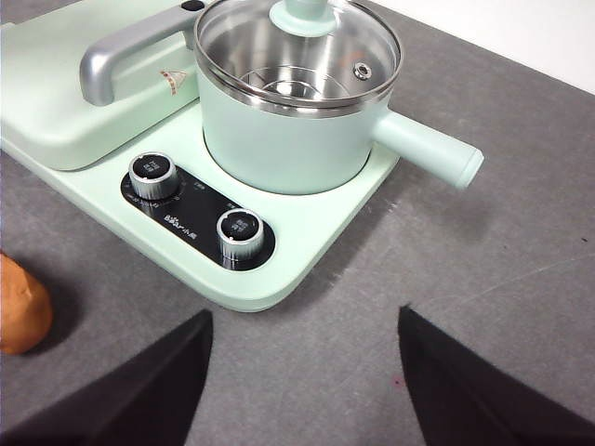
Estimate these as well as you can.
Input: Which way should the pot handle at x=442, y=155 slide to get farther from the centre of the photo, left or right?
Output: right
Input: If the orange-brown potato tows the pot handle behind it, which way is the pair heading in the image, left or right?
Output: left
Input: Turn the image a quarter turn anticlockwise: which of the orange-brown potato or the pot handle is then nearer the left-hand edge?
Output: the pot handle
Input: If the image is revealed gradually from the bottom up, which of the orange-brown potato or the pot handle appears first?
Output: the orange-brown potato
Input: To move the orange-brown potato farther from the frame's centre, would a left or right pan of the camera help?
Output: right
